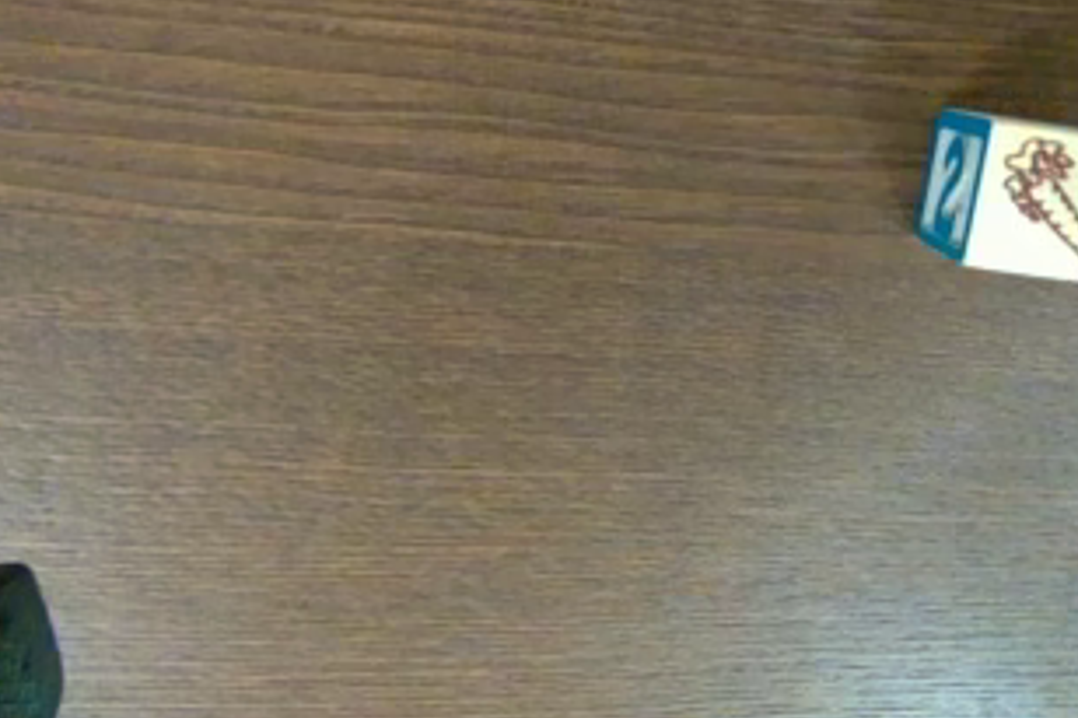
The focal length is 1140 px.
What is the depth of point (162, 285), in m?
0.24
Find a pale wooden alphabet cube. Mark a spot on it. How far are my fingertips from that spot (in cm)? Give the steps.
Where the fingertips would meet: at (609, 621), depth: about 9.5 cm
Pale wooden alphabet cube: at (1027, 180), depth: about 22.4 cm
Ahead = object depth - fingertip depth = 22.4 - 9.5 = 12.9 cm
Right of the fingertips: about 8.1 cm
Down from the fingertips: about -4.1 cm
Straight-line distance = sqrt(ahead^2 + right^2 + down^2) = sqrt(12.9^2 + 8.1^2 + (-4.1)^2) = 15.8 cm
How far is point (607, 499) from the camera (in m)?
0.26
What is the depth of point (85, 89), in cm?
23.4
